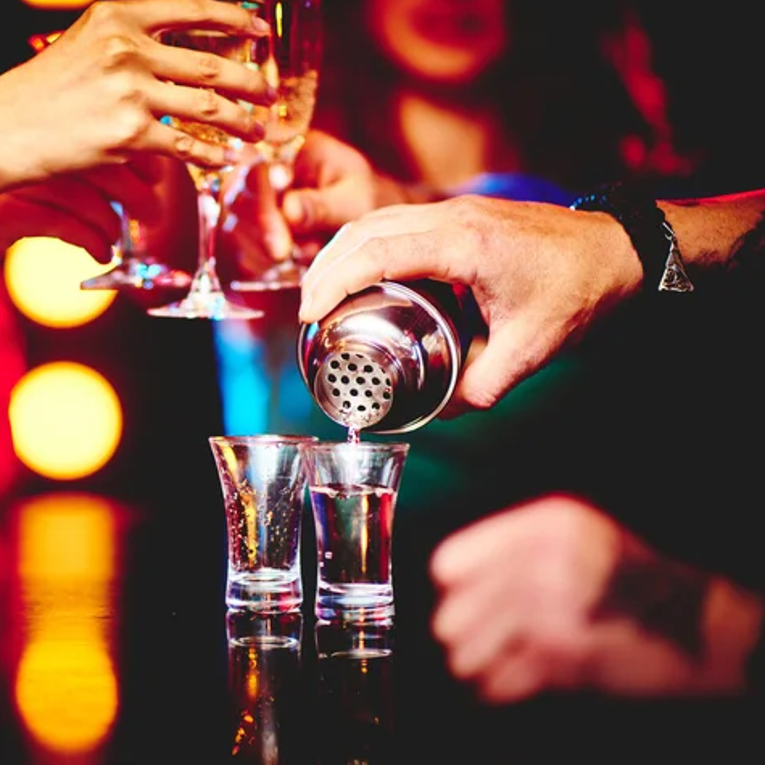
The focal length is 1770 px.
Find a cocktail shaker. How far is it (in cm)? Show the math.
Location: (385, 356)
Opposite edges: (313, 395), (461, 316)
Apparent size = √((461 − 313)² + (395 − 316)²) = 168 px
Physical size ≈ 7.3 cm
Distance from the camera = focal length × physical size ÷ apparent size = 1770 × 7.3 ÷ 168 = 76.9 cm
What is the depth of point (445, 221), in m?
0.818
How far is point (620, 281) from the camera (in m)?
0.895
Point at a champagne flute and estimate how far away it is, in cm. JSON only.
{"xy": [239, 49], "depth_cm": 87.0}
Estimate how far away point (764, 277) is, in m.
0.993
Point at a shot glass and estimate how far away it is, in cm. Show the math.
Location: (355, 527)
Opposite edges: (355, 442), (355, 622)
Apparent size = 622 − 442 = 180 px
Physical size ≈ 7.6 cm
Distance from the camera = focal length × physical size ÷ apparent size = 1770 × 7.6 ÷ 180 = 74.7 cm
